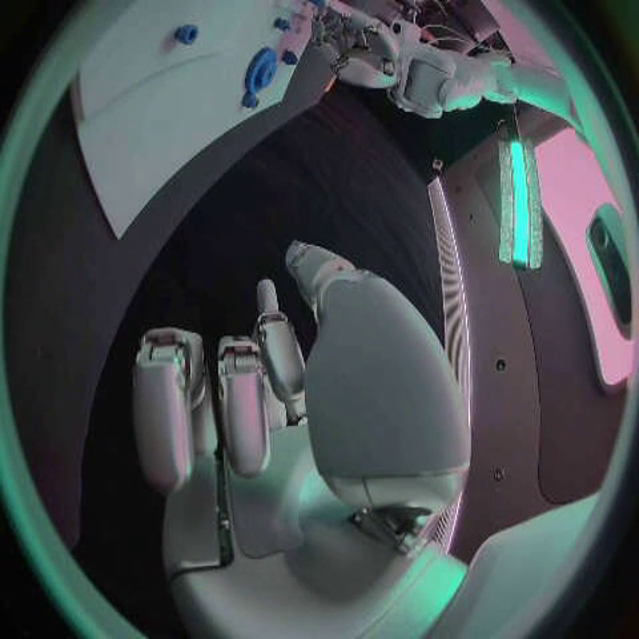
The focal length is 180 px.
What distance separates the spot at pixel [261, 131] from the camera?

31.7 centimetres or so.

What distance separates the spot at pixel [197, 169] from the camera?

19.6 centimetres or so.

What distance separates the spot at pixel [441, 168] from the camera?

216.4 centimetres or so.

What distance separates the spot at pixel [179, 212] from the camera?

21.4 centimetres or so.

What distance separates the spot at pixel [192, 176] from the camera?

19.4 centimetres or so.

What distance separates the spot at pixel [181, 181] from the camera?

17.7 centimetres or so.

Compute the depth of the spot at pixel [199, 187] in camera coordinates.

About 23.0 centimetres.

